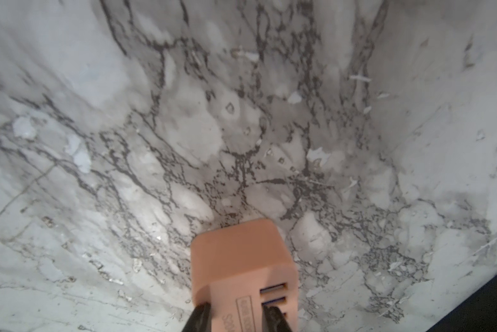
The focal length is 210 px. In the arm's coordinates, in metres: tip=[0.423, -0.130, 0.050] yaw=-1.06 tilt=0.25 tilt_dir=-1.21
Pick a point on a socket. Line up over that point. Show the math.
Socket: pixel (240, 261)
Where the gripper would land: (232, 309)
Gap right in the picture ≈ 0.005 m
Gap up in the picture ≈ 0.020 m
Picture right, in the arm's axes = (cos(yaw), sin(yaw)) = (cos(-1.06), sin(-1.06)) = (0.489, -0.872)
Picture up, in the arm's axes = (-sin(yaw), cos(yaw)) = (0.872, 0.489)
Move = gap right × picture right + gap up × picture up = 0.005 × (0.489, -0.872) + 0.020 × (0.872, 0.489) = (0.020, 0.005) m
Target = tip + move = (0.423, -0.130) + (0.020, 0.005) = (0.443, -0.125) m
Distance to move = √(0.020² + 0.005²) = 0.021 m
Lined up before moving (within 0.02 m)? 0.021 ≥ 0.02, so no
